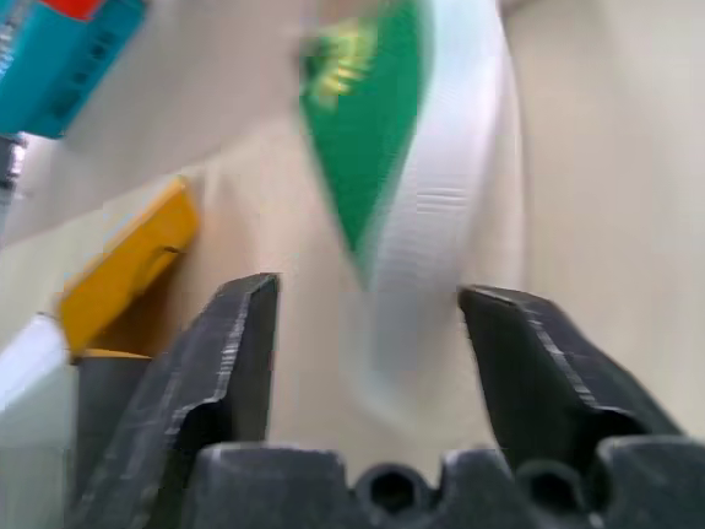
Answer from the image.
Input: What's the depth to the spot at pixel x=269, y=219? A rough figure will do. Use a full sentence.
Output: In this image, the depth of the spot at pixel x=269, y=219 is roughly 22 centimeters.
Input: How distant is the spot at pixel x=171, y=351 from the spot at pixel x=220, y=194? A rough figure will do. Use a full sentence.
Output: The direct distance between the spot at pixel x=220, y=194 and the spot at pixel x=171, y=351 works out to 20 centimeters.
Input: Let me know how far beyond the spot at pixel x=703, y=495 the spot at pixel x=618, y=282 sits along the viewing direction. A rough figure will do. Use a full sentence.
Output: Measured from the camera, the spot at pixel x=618, y=282 sits behind the spot at pixel x=703, y=495 by 6 centimeters.
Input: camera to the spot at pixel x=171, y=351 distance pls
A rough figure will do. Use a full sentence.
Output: In camera coordinates, the spot at pixel x=171, y=351 has a depth of 7 centimeters.
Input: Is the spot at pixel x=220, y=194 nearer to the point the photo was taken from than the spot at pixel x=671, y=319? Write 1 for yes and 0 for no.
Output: 0
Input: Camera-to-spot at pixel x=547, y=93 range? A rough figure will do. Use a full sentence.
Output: From where the picture was taken, the spot at pixel x=547, y=93 is about 14 centimeters away.
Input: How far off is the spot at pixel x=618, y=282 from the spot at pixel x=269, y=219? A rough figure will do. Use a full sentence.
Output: The actual distance between the spot at pixel x=269, y=219 and the spot at pixel x=618, y=282 is close to 15 centimeters.
